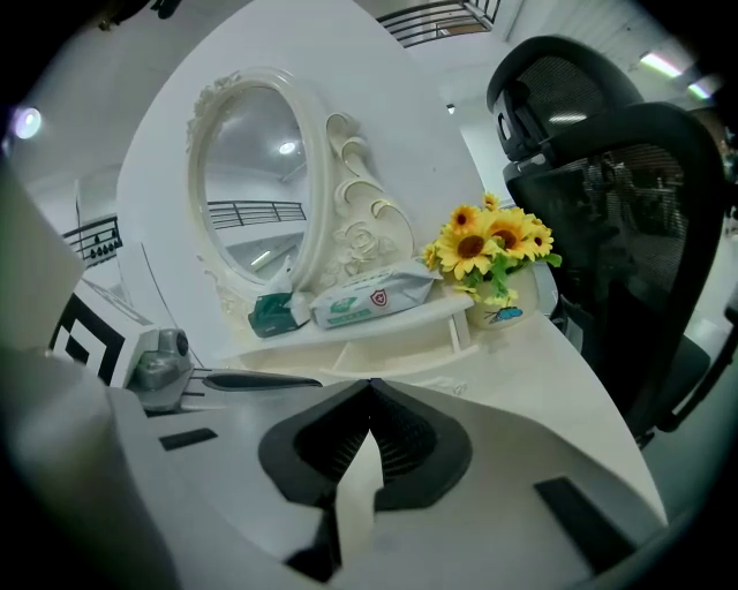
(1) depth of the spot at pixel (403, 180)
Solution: The spot at pixel (403, 180) sits about 11.0 in away.
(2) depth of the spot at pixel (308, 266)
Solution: The spot at pixel (308, 266) sits about 13.4 in away.
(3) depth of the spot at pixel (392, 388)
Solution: The spot at pixel (392, 388) sits about 3.6 in away.
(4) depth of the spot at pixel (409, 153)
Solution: The spot at pixel (409, 153) sits about 10.1 in away.
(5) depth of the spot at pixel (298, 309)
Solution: The spot at pixel (298, 309) sits about 12.6 in away.
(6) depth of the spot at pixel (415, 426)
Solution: The spot at pixel (415, 426) sits about 2.6 in away.
